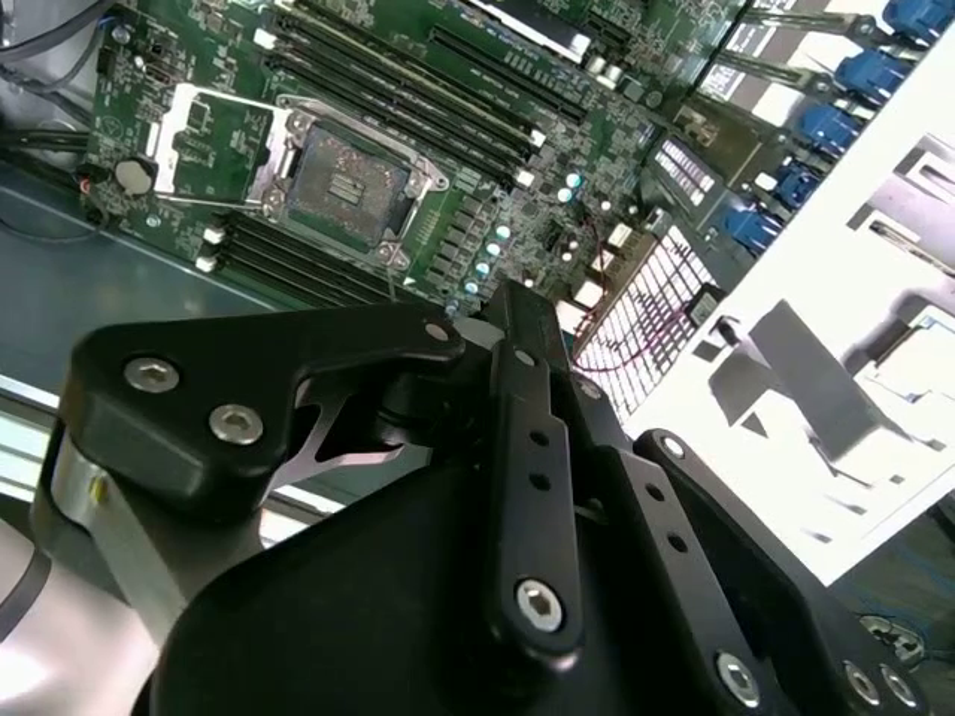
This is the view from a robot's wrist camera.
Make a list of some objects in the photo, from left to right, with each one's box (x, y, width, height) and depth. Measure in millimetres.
- black cable: [0, 66, 93, 61], 338 mm
- black cable: [0, 130, 90, 24], 345 mm
- black cable: [21, 24, 83, 71], 332 mm
- green motherboard: [87, 0, 652, 313], 328 mm
- computer processor: [286, 124, 129, 127], 342 mm
- blue plastic connector: [724, 207, 58, 47], 220 mm
- blue plastic connector: [773, 161, 48, 49], 214 mm
- blue plastic connector: [795, 106, 69, 52], 200 mm
- blue plastic connector: [836, 49, 76, 57], 193 mm

